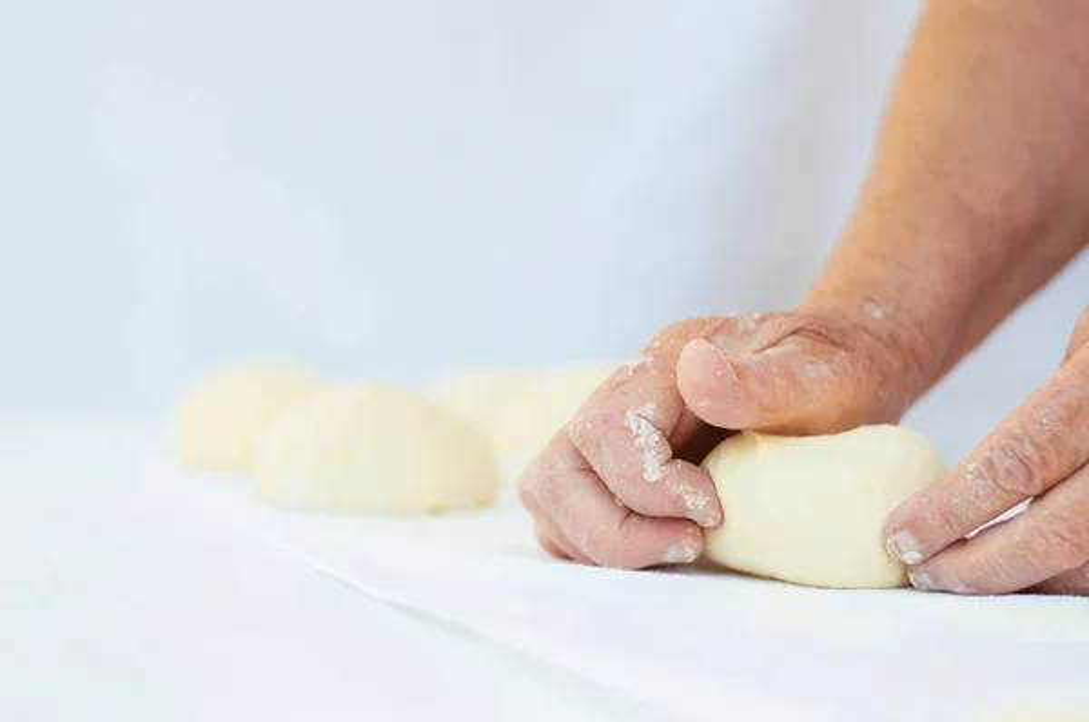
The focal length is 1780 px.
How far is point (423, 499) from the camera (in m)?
0.706
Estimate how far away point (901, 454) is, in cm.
55.5
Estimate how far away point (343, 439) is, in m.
0.715
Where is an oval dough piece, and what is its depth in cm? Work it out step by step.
Position in the image: (374, 456)
Edges: (258, 450), (494, 461)
Size in the image = sqrt((494 - 258)**2 + (461 - 450)**2) = 236 px
Physical size ~ 9.5 cm
Distance = focal length * physical size / size in the image = 1780 * 9.5 / 236 = 71.7 cm
